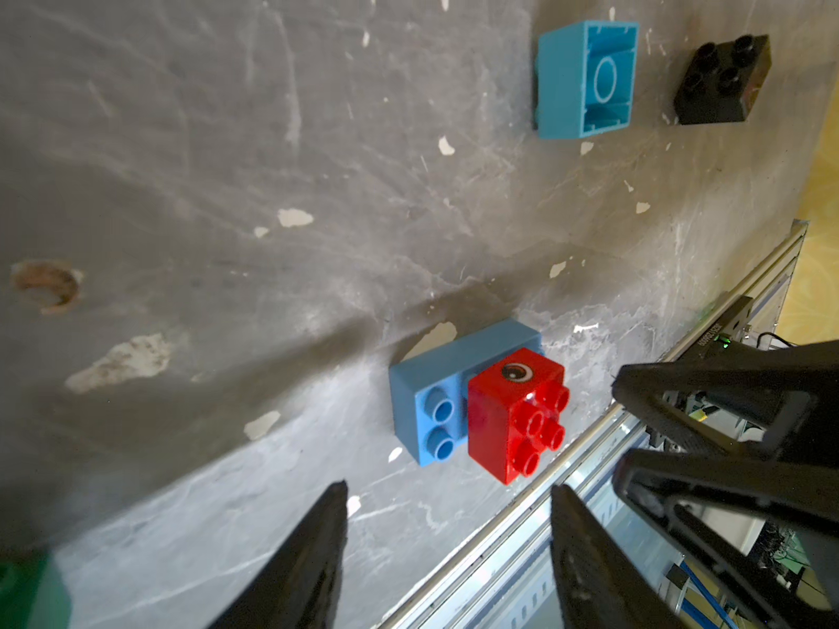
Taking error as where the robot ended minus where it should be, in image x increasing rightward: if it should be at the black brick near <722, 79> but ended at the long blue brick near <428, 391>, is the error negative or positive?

negative

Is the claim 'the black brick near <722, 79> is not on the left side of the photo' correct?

yes

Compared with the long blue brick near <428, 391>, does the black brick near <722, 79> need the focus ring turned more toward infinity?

yes

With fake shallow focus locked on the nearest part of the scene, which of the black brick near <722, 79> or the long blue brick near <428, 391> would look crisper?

the long blue brick

